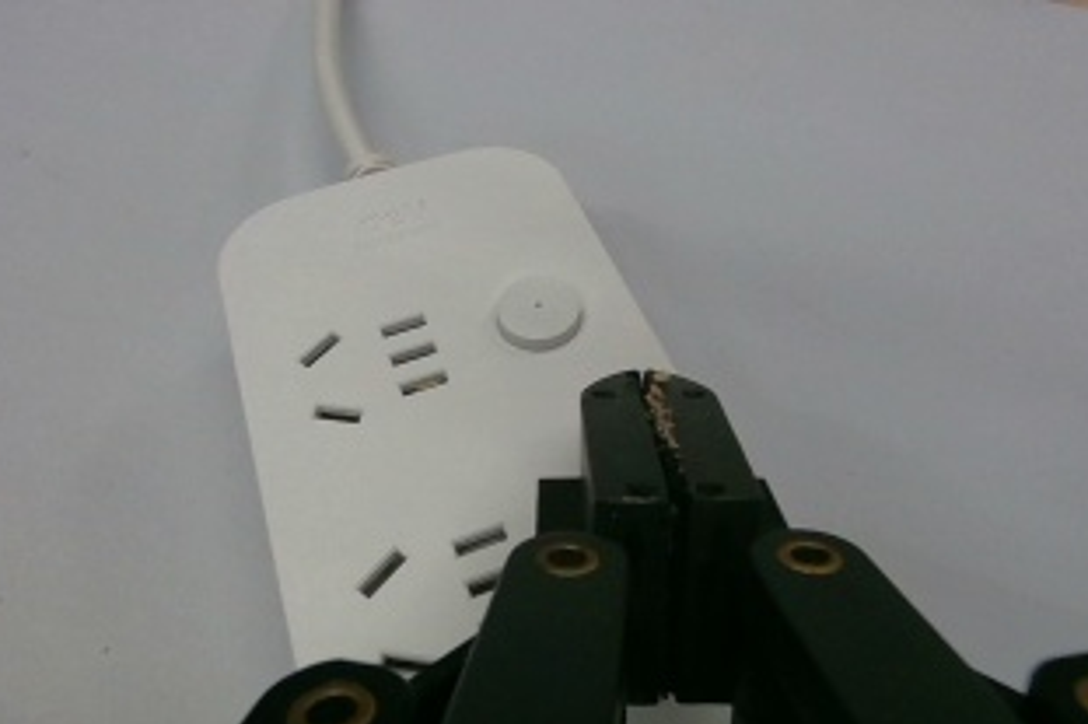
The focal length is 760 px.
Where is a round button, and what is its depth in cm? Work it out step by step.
Position in the image: (540, 313)
Opposite edges: (498, 314), (582, 314)
Span in the image = 582 - 498 = 84 px
Physical span: about 1.4 cm
Depth = focal length * physical span / span in the image = 760 * 1.4 / 84 = 12.7 cm
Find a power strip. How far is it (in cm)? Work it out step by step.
Position in the image: (435, 313)
Opposite edges: (252, 445), (667, 362)
Span in the image = sqrt((667 - 252)^2 + (445 - 362)^2) = 423 px
Physical span: about 6.7 cm
Depth = focal length * physical span / span in the image = 760 * 6.7 / 423 = 12.0 cm
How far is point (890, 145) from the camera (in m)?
0.21
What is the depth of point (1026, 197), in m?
0.19
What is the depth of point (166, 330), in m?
0.17
